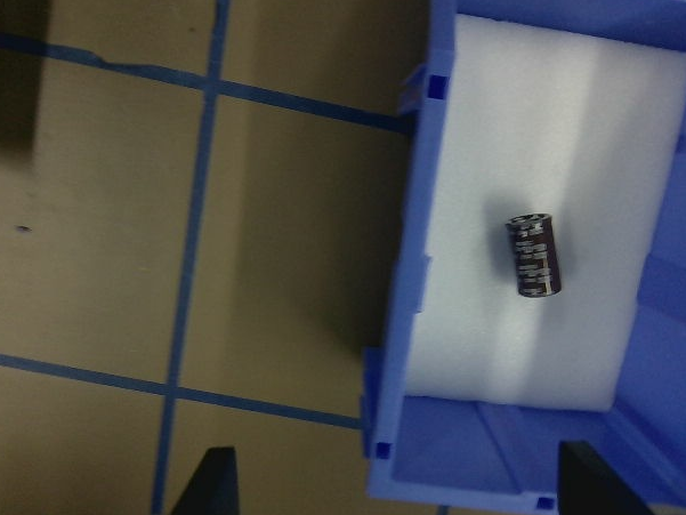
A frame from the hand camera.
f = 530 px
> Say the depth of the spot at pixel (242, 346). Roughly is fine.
That's 40 centimetres.
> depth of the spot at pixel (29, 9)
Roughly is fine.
Its depth is about 35 centimetres.
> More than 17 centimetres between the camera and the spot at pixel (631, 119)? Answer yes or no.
yes
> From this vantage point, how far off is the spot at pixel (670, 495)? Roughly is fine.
33 centimetres from the camera.
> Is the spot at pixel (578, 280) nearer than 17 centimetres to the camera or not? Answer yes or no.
no
